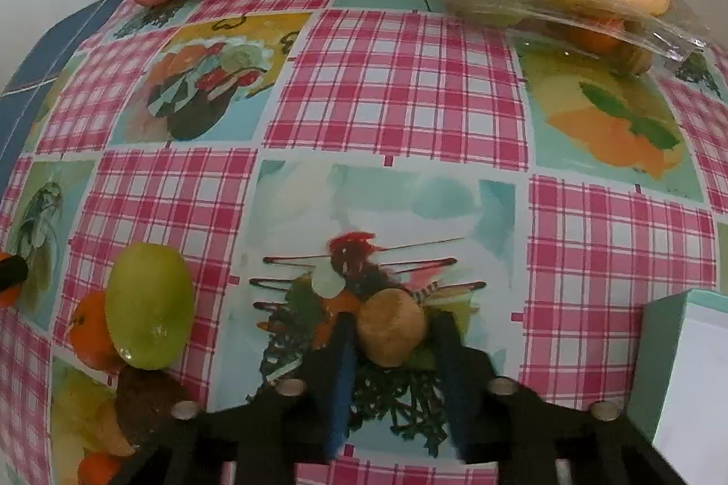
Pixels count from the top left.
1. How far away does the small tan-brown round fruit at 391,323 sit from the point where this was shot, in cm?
10.7 centimetres.
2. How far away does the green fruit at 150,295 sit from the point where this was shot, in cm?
10.0 centimetres.
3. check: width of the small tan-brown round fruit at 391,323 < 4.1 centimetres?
Yes.
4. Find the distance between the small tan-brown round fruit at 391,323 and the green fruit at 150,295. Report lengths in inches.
3.4 inches.
